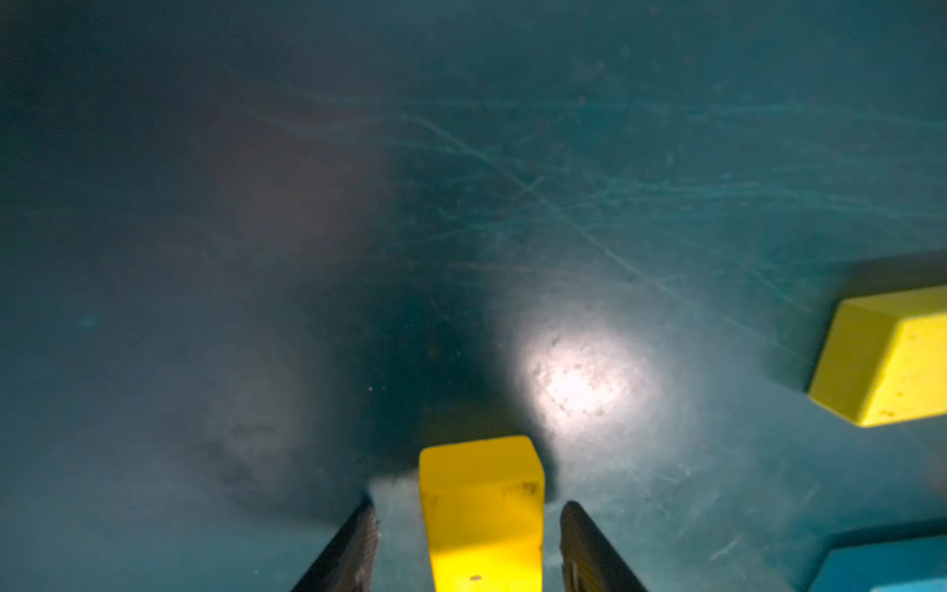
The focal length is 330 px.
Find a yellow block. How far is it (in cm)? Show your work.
Position in the image: (481, 479)
Endpoints: (423, 514), (543, 514)
Size in pixels = 543 - 423 = 120 px
Physical size: about 2.9 cm
Distance from the camera = focal length * physical size / size in pixels = 330 * 2.9 / 120 = 8.0 cm
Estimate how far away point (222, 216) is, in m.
0.064
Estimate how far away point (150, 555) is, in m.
0.093
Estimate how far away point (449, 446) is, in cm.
8.7
